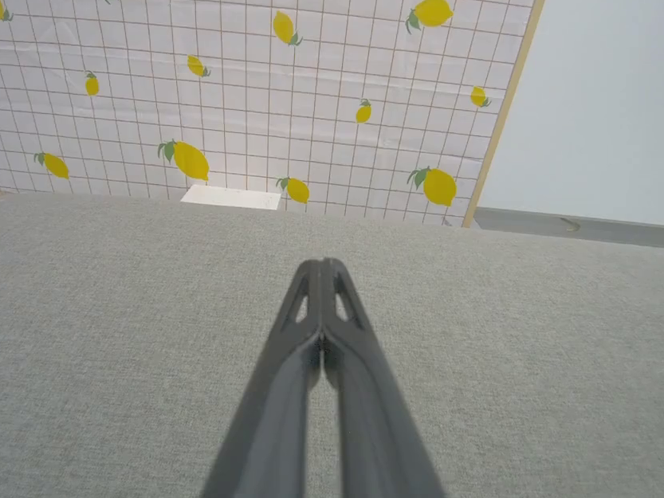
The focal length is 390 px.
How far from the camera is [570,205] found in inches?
46.89

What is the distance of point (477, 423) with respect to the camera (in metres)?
0.229

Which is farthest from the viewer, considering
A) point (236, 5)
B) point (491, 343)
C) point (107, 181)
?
point (107, 181)

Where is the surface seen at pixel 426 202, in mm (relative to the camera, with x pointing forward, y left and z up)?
(976, -228, 115)

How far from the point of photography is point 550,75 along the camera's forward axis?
989mm

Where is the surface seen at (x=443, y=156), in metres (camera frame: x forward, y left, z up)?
(0.911, -0.253, 0.213)

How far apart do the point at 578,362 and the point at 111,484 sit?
29.7cm

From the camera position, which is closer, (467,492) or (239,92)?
(467,492)

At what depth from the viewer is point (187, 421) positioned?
206 mm

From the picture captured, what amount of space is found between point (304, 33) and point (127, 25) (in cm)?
35.8

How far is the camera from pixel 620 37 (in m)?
0.942

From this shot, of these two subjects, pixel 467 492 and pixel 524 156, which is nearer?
pixel 467 492

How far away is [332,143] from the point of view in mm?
893

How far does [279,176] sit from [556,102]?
737mm

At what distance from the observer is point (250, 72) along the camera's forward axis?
80.8cm

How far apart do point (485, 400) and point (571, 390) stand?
6.3 centimetres

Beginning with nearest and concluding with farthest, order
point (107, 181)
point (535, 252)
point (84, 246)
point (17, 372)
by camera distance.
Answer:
point (17, 372)
point (84, 246)
point (535, 252)
point (107, 181)

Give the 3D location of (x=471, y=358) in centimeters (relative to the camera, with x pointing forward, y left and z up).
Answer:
(27.2, -9.4, -7.4)

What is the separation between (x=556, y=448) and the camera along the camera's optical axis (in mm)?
221

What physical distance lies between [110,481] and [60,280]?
177 mm

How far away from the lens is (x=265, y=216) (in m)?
0.420

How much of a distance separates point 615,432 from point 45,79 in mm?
1093

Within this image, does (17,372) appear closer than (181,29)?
Yes
